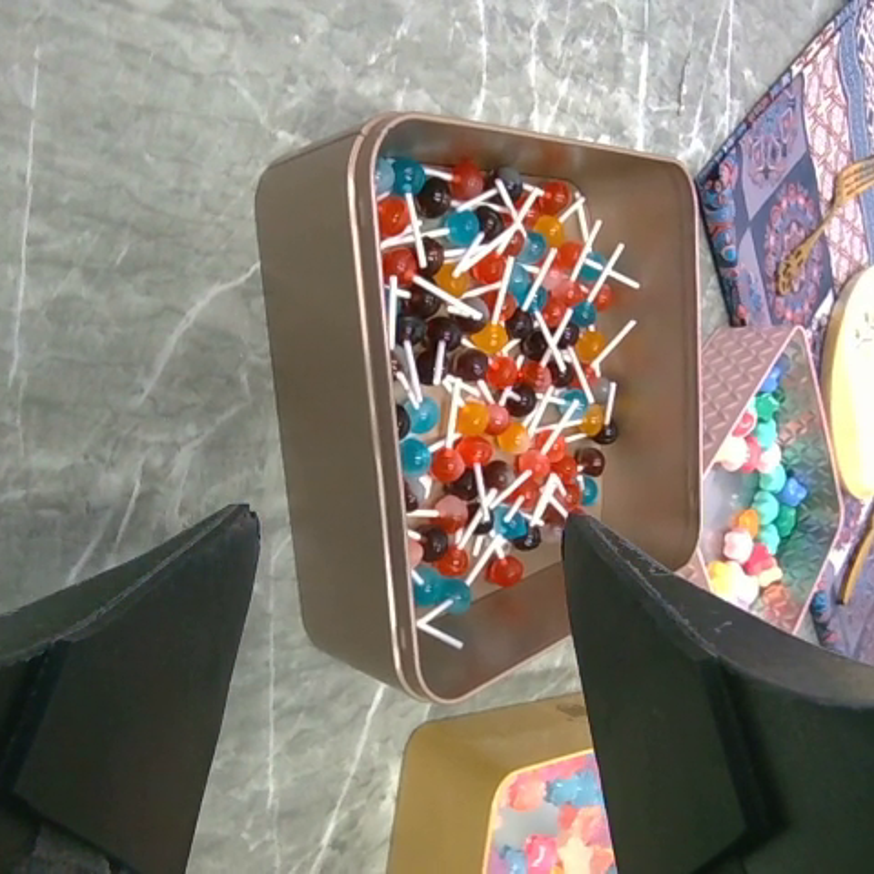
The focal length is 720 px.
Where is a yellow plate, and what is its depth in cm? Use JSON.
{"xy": [867, 337], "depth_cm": 63.1}
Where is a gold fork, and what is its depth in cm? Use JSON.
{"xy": [863, 173], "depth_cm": 59.8}
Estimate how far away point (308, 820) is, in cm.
26.6
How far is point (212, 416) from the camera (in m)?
0.228
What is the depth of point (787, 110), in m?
0.497
